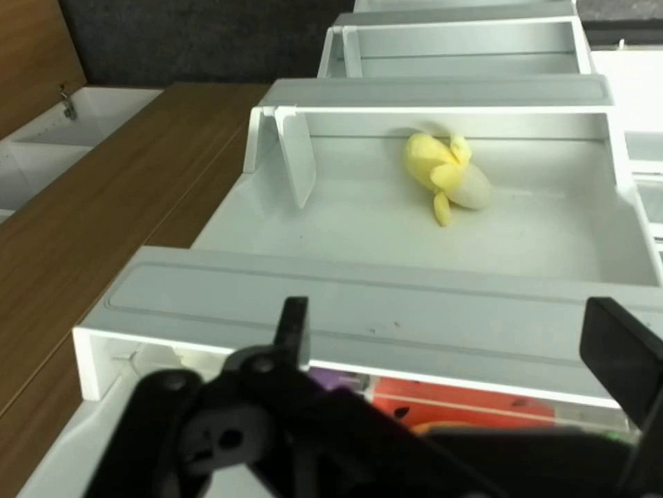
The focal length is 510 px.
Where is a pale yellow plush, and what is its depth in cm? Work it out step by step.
Pixel: (440, 164)
Endpoints: (423, 133), (466, 207)
Apparent size = sqrt((466 - 423)^2 + (207 - 133)^2) = 86 px
Real size ≈ 10.9 cm
Depth = focal length * real size / apparent size = 510 * 10.9 / 86 = 64.6 cm
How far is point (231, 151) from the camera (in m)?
1.29
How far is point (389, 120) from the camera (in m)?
0.65
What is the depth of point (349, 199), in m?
0.71
